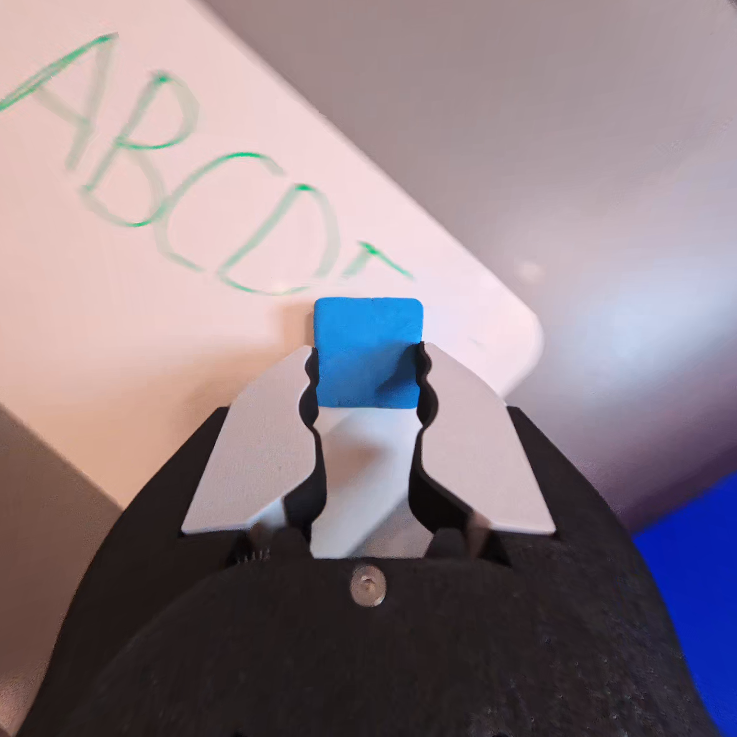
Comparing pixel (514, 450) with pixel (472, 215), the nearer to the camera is pixel (514, 450).
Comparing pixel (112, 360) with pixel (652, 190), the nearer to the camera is pixel (652, 190).
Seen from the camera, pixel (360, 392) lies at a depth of 0.138 m.
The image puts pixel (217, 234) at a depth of 0.158 m.
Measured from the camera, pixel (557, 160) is 0.146 m away.
